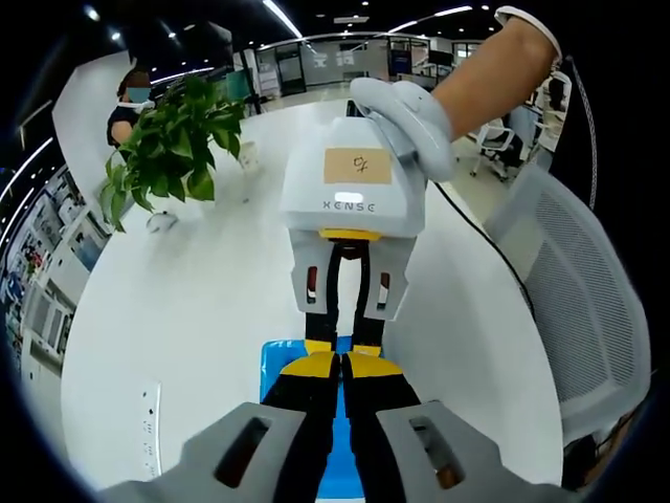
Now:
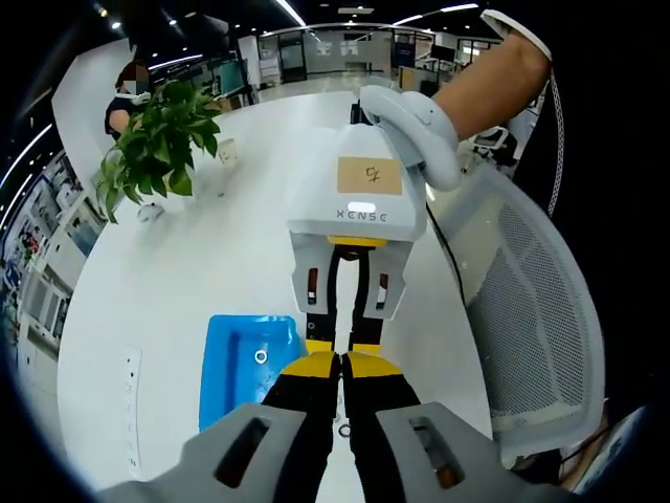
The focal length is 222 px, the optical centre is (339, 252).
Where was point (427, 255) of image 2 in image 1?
[483, 256]
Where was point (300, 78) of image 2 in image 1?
[300, 90]
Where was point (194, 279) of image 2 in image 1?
[224, 296]
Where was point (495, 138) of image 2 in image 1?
[502, 140]
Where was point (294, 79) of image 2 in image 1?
[294, 91]
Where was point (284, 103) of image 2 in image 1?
[294, 111]
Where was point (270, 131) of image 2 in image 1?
[287, 137]
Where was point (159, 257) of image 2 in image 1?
[176, 271]
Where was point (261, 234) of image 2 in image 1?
hidden
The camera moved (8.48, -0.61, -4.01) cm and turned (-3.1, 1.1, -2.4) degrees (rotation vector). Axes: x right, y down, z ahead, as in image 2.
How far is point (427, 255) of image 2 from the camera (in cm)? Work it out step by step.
Match in image 1: (483, 256)
Lens distortion: too large to triangulate
Estimated depth ≈ 36.3 cm
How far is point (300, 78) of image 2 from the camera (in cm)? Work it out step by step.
Match in image 1: (300, 90)
Lens distortion: too large to triangulate
Estimated depth ≈ 430.9 cm
